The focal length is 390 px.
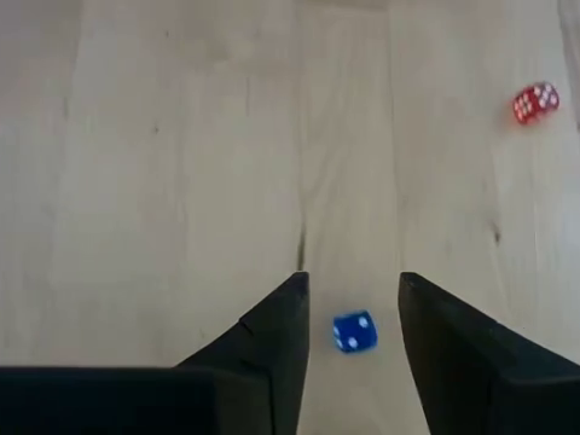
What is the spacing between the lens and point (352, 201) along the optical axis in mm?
179

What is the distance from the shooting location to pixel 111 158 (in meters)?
0.170

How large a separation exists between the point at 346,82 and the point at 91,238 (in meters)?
0.135

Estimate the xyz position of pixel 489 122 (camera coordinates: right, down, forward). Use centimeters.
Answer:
(10.4, -4.9, 19.7)

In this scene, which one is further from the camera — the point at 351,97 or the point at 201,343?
the point at 351,97

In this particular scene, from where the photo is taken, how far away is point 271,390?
0.196 ft

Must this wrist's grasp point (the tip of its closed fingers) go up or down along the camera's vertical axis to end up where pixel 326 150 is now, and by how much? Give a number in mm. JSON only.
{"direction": "up", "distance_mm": 52}

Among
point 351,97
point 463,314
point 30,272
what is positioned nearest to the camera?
point 463,314

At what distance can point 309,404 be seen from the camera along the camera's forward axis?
0.157 meters

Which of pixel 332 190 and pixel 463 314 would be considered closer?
pixel 463 314

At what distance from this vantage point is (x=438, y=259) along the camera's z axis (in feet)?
0.583

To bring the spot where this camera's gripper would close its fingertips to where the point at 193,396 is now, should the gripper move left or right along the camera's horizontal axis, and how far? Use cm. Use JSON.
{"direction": "left", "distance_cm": 2.6}

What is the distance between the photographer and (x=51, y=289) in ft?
0.512

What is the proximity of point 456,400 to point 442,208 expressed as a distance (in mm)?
128

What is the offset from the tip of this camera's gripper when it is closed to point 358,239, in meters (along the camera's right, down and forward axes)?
(0.014, -0.010, 0.067)

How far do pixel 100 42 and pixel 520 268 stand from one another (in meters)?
0.222

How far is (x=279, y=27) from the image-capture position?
19.4 centimetres

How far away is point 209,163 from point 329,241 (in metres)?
0.063

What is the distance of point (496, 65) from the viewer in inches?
8.10

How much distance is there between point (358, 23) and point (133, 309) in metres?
0.173

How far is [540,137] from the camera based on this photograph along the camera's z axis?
199 mm

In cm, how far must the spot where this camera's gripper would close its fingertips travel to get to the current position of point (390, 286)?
7.0

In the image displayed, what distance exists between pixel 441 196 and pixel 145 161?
5.37 inches

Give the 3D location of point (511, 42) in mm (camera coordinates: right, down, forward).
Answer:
(124, -98, 211)

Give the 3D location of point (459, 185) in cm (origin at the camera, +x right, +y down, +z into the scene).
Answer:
(8.4, -1.6, 18.7)

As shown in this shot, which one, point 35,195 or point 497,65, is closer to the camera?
point 35,195

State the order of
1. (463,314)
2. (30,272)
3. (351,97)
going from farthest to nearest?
(351,97)
(30,272)
(463,314)
